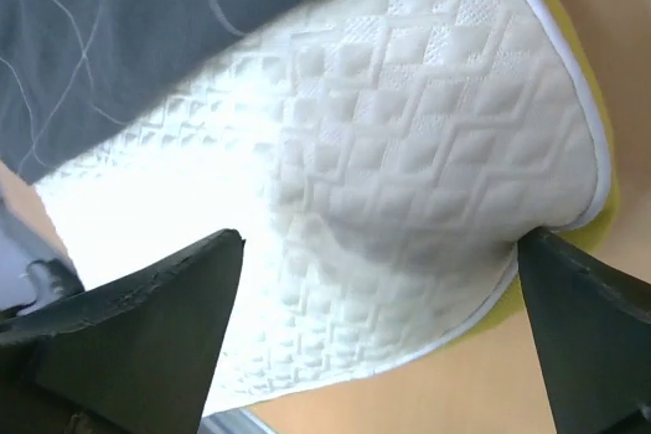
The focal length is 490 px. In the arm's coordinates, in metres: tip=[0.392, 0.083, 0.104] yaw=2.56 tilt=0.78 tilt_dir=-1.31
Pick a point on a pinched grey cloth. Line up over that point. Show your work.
Pinched grey cloth: pixel (91, 16)
Going straight down, the gripper lands at: (376, 235)
Error right in the picture ~ -0.111 m
Error up in the picture ~ 0.062 m
Picture right, in the arm's axes = (cos(yaw), sin(yaw)) = (cos(2.56), sin(2.56)) = (-0.836, 0.549)
Picture up, in the arm's axes = (-sin(yaw), cos(yaw)) = (-0.549, -0.836)
Move = error right * picture right + error up * picture up = -0.111 * (-0.836, 0.549) + 0.062 * (-0.549, -0.836) = (0.059, -0.113) m
Goal = tip + move = (0.392, 0.083) + (0.059, -0.113) = (0.451, -0.030) m
Distance to move = sqrt(0.059**2 + (-0.113)**2) = 0.127 m
Lined up to begin with (within 0.02 m)? 0.127 >= 0.02, so no
